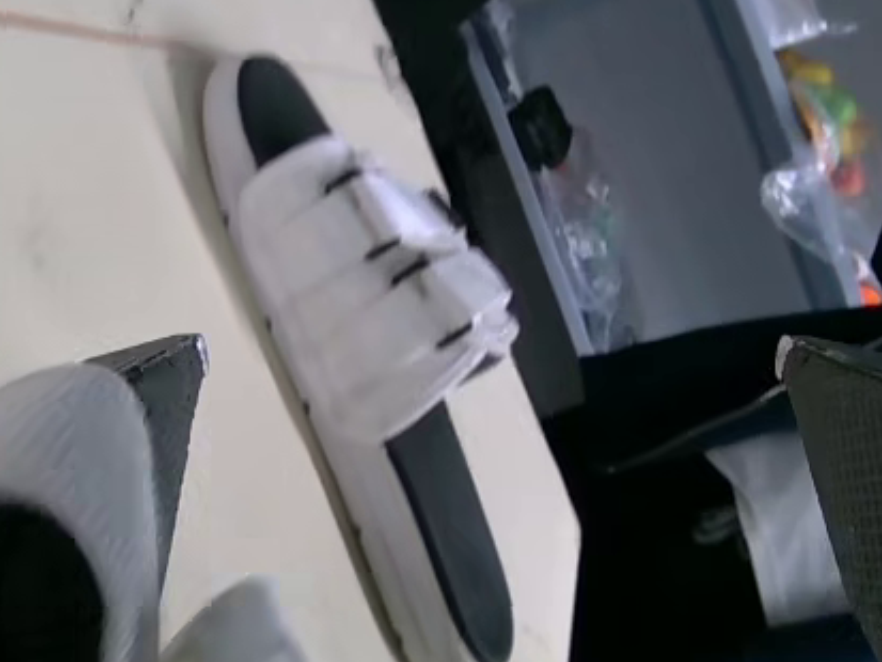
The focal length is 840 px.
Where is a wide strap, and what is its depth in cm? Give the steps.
Location: (389, 310)
Opposite edges: (275, 163), (445, 396)
Apparent span = √((445 − 275)² + (396 − 163)²) = 288 px
True span ≈ 10.2 cm
Depth = focal length × true span ÷ apparent span = 840 × 10.2 ÷ 288 = 29.8 cm
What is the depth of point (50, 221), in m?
0.221
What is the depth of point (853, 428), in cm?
8.7
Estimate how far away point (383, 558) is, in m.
0.313
